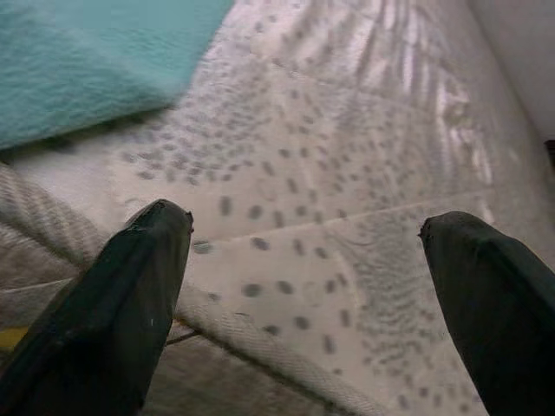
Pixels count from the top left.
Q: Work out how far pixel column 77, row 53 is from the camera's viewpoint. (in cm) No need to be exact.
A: About 11 cm from the camera.
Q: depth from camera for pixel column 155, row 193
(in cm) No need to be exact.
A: Pixel column 155, row 193 sits about 12 cm away.
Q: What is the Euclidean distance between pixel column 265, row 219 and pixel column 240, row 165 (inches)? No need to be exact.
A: roughly 1 in
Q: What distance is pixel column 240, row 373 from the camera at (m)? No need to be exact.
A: Depth: 0.12 m.
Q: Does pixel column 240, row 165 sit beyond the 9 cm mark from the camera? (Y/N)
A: Y
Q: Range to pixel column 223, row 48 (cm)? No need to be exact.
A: Around 17 cm.
